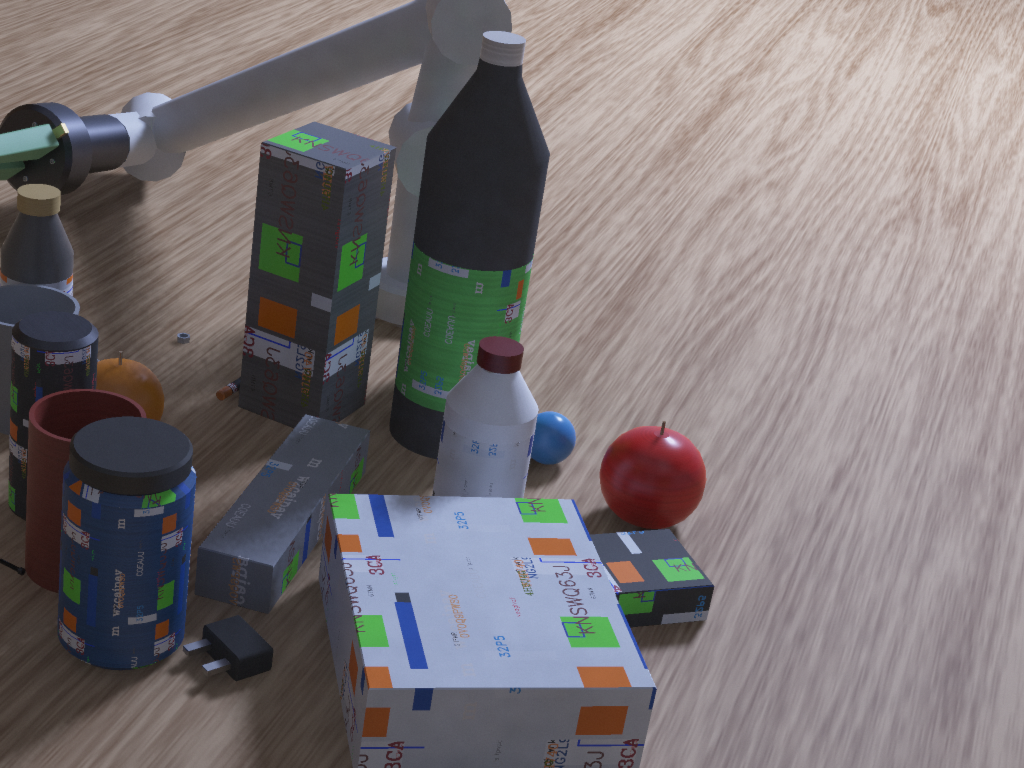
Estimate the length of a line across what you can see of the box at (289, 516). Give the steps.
Actual size: about 5.7 cm
Opposite edges: (247, 488), (319, 537)
Size in pixels = sqrt((319 - 247)^2 + (537 - 488)^2) = 87 px
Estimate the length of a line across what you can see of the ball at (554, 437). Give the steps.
Actual size: about 3.8 cm
Opposite edges: (550, 464), (559, 413)
Size in pixels = sqrt((559 - 550)^2 + (464 - 413)^2) = 52 px
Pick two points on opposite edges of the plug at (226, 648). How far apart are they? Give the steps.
Actual size: about 4.3 cm
Opposite edges: (204, 625), (252, 675)
Size in pixels = sqrt((252 - 204)^2 + (675 - 625)^2) = 69 px
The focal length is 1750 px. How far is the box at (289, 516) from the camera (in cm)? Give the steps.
Depth = focal length * actual size / size in pixels = 1750 * 5.7 / 87 = 114.7 cm
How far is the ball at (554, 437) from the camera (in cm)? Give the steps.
Depth = focal length * actual size / size in pixels = 1750 * 3.8 / 52 = 127.9 cm
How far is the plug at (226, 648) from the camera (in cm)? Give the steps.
Depth = focal length * actual size / size in pixels = 1750 * 4.3 / 69 = 109.1 cm
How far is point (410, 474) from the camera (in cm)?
127.6
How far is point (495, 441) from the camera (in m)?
1.16
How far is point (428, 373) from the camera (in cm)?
127.5
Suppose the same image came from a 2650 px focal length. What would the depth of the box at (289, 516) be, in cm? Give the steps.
Depth = focal length * actual size / size in pixels = 2650 * 5.7 / 87 = 173.6 cm
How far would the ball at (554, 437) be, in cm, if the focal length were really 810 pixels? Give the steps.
Depth = focal length * actual size / size in pixels = 810 * 3.8 / 52 = 59.2 cm
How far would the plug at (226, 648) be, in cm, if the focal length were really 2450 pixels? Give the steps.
Depth = focal length * actual size / size in pixels = 2450 * 4.3 / 69 = 152.7 cm
